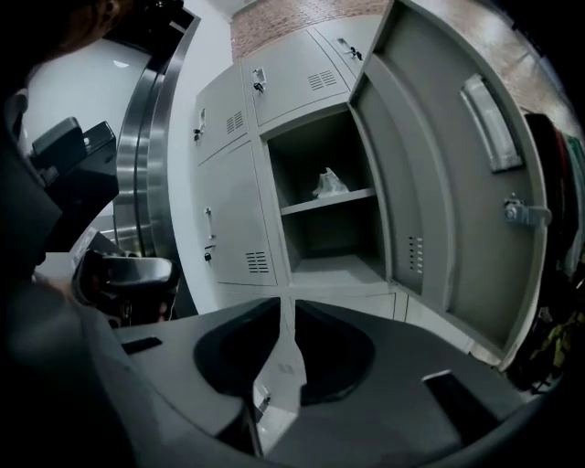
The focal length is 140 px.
depth to point [255, 257] (cm) = 38.6
depth to point [300, 152] (cm) = 52.3
depth to the pale crumpled plastic bag located at [330, 182] (cm) = 35.8
depth to point [358, 252] (cm) = 53.4
depth to point [224, 221] (cm) = 41.6
depth to the grey metal locker located at [314, 239] (cm) = 73.2
